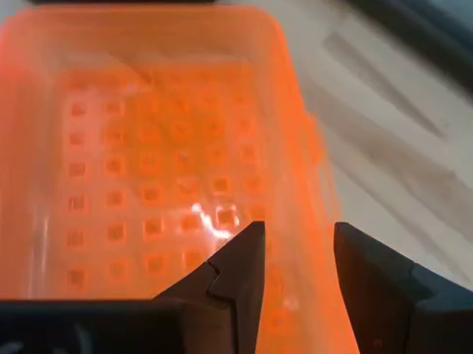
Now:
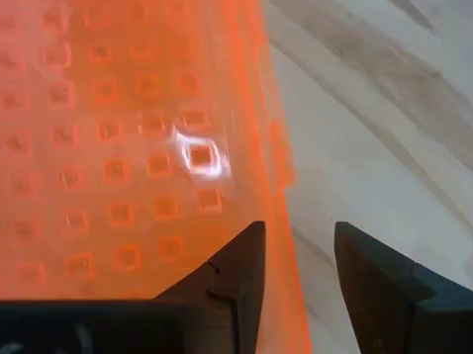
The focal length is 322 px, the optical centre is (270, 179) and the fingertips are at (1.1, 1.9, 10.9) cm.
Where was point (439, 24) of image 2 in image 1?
[449, 134]
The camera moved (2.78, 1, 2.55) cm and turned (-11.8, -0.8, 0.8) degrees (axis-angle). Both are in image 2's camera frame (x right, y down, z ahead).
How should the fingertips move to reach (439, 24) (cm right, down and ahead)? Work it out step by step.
Match in image 1: (449, 134)
Lens distortion: small
With the camera's turn undone = (449, 134) rotated by (11.8, 0.8, -0.8) degrees = (464, 60)
Parallax in y = 60 − 24 = 36 px
Pixels from centre = 60 − 179 = -119 px
Depth = (focal length × move down − pixels from centre × move ahead) / parallax = (322 × 1 − (-119) × 2.55) / 36 = (322 − (-303.45)) / 36 = 625.45 / 36 = 17.4 cm
Right of the camera ≈ 9.3 cm
Down from the camera ≈ -8.5 cm
Offset = (right, down, depth) − fingertips = (9.3, -8.5, 17.4) − (1.1, 1.9, 10.9) = (8.2, -10.4, 6.5) cm
Between the fingers? no
